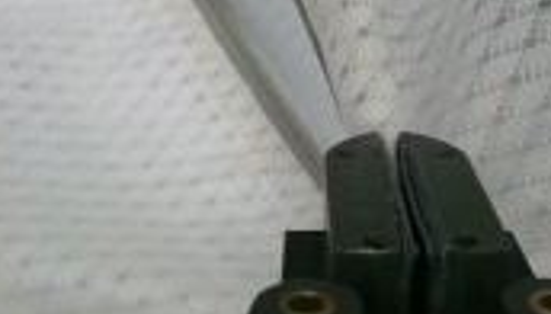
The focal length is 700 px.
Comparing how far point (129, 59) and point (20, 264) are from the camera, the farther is point (129, 59).
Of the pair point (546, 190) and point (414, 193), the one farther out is point (546, 190).
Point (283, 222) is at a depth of 16.7 centimeters.
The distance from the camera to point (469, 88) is 15.4 centimeters.
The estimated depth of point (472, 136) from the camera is 15.0 centimeters.
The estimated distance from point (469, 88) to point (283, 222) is 5.4 centimeters.
